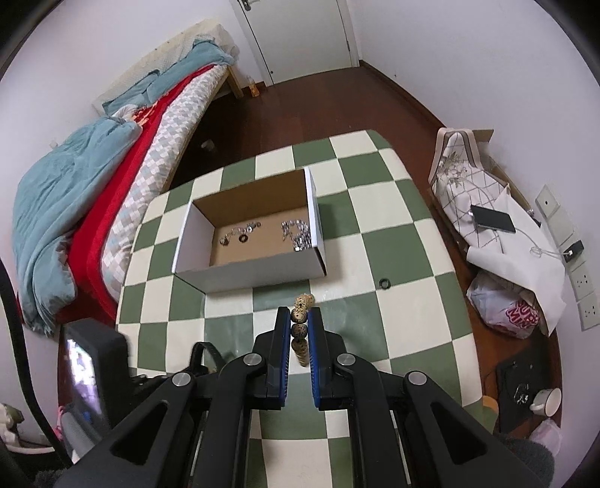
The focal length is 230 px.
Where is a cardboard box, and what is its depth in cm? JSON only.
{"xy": [258, 270], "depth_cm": 26.0}
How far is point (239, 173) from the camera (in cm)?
43.0
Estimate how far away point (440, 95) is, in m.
0.792
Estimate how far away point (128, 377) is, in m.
0.103
